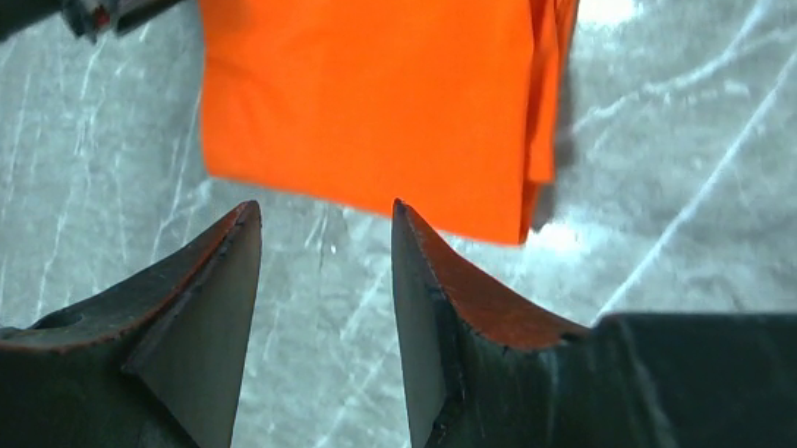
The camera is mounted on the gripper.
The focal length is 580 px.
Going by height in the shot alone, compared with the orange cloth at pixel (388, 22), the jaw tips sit lower.
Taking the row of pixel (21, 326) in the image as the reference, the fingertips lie above it.
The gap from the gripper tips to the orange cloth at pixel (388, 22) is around 17 centimeters.
